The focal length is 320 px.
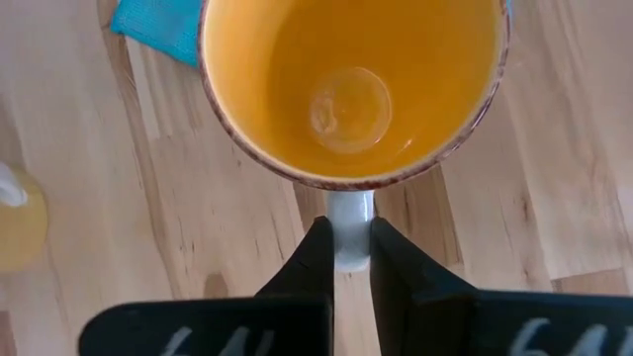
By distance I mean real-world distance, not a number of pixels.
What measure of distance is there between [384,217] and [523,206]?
7.8cm

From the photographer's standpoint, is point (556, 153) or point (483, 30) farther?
point (556, 153)

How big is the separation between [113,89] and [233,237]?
0.128m

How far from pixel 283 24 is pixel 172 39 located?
14.2 cm

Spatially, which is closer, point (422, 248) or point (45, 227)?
point (422, 248)

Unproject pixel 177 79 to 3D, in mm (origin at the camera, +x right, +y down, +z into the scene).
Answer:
(-93, -63, 205)

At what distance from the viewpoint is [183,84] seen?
0.670ft

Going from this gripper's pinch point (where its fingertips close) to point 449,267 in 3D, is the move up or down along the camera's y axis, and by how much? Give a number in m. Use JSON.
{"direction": "down", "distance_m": 0.033}

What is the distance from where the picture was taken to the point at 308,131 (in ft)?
0.348

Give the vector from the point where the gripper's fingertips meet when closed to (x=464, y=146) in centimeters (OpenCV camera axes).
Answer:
(7.0, -3.6, 7.4)

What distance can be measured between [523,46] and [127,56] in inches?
9.58

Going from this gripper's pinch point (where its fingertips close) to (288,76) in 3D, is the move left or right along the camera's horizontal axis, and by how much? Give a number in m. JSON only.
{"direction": "left", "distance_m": 0.021}

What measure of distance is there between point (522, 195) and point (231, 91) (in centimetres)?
17.2

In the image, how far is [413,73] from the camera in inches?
3.74

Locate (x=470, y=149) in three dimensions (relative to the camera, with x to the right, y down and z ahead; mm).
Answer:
(84, -16, 183)

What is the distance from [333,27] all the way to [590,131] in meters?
0.164

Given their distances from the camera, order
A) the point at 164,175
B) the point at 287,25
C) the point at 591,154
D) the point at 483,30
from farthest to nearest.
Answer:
1. the point at 164,175
2. the point at 591,154
3. the point at 287,25
4. the point at 483,30

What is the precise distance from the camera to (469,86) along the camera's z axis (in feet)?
0.243

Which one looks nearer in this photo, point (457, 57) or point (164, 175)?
point (457, 57)

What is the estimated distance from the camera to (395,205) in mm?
189

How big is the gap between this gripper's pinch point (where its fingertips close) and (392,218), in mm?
86

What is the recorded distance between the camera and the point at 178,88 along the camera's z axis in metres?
0.205

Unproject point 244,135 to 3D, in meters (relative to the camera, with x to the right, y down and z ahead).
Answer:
(-0.017, -0.009, 0.069)

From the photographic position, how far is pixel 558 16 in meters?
0.175

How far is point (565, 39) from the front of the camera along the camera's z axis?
17.5 centimetres

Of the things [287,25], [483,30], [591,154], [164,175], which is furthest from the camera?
[164,175]

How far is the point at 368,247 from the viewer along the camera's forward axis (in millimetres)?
99
